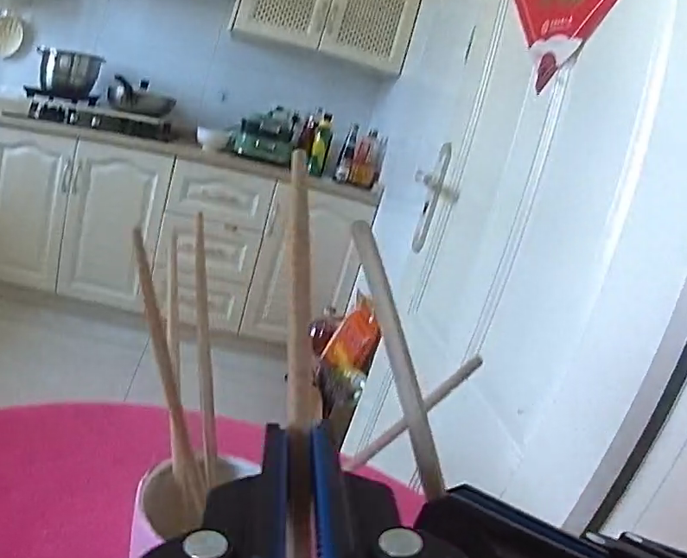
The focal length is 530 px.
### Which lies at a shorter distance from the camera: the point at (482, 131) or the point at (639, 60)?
point at (639, 60)

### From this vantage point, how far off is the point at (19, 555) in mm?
234

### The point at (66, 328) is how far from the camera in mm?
1851

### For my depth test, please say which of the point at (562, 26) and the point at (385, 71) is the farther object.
point at (385, 71)

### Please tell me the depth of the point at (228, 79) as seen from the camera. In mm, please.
2282

